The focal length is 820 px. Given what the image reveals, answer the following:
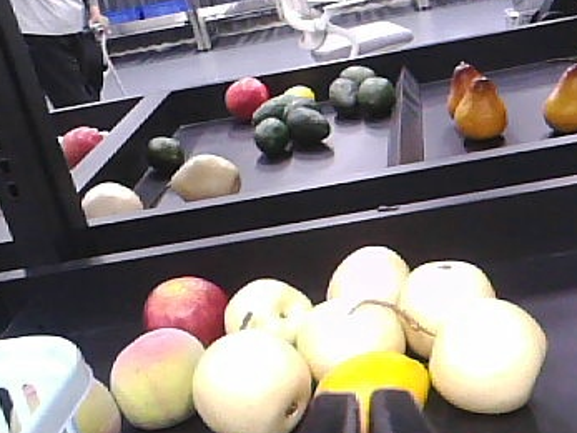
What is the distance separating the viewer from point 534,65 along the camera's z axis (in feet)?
4.94

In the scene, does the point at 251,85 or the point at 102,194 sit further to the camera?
the point at 251,85

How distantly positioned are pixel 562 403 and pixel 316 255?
31.1 cm

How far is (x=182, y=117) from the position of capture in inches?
63.31

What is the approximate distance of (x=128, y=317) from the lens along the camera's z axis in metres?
0.86

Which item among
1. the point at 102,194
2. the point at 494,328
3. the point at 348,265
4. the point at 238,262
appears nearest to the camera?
the point at 494,328

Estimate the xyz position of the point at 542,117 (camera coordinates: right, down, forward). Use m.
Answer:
(0.375, -0.147, 1.199)

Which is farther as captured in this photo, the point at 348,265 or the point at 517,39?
the point at 517,39

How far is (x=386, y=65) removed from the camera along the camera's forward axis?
5.075 feet

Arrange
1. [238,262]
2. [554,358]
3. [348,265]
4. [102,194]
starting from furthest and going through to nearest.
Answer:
[102,194], [238,262], [348,265], [554,358]

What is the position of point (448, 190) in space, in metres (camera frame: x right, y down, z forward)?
(0.174, -0.028, 0.890)

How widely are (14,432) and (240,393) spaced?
0.485ft

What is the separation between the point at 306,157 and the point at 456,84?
250 millimetres

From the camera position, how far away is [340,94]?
1.44 m

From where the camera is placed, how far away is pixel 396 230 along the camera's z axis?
0.80m

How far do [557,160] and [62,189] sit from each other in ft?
1.74

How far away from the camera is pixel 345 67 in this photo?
155.7cm

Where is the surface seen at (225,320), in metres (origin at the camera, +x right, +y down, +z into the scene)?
(-0.057, 0.094, 0.743)

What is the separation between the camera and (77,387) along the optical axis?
445 millimetres

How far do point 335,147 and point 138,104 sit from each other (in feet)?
1.44

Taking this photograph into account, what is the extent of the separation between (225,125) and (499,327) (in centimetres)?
105.4

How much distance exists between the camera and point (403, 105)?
127.5 centimetres

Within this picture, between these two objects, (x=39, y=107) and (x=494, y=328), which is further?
(x=39, y=107)
